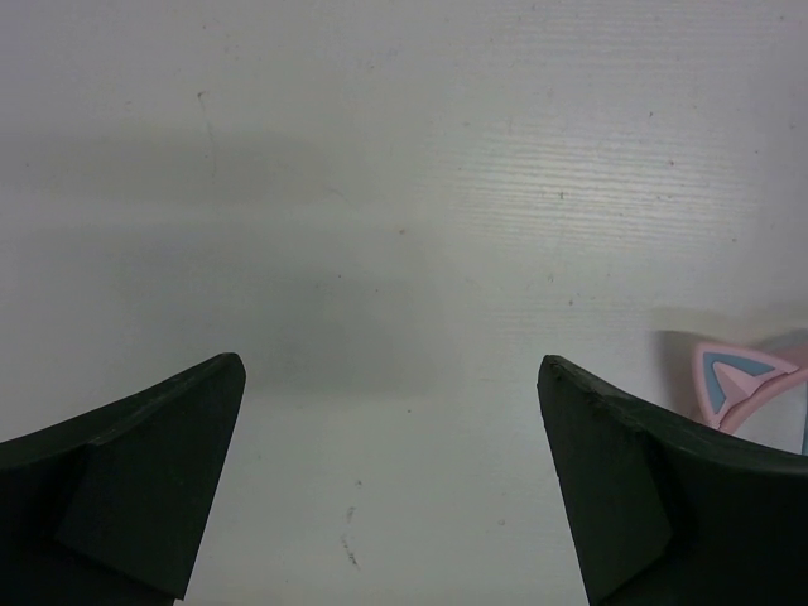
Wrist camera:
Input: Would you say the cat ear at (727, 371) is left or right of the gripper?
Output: Should be right.
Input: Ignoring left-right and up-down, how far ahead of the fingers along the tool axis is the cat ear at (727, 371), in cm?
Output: Estimated 5.1 centimetres.
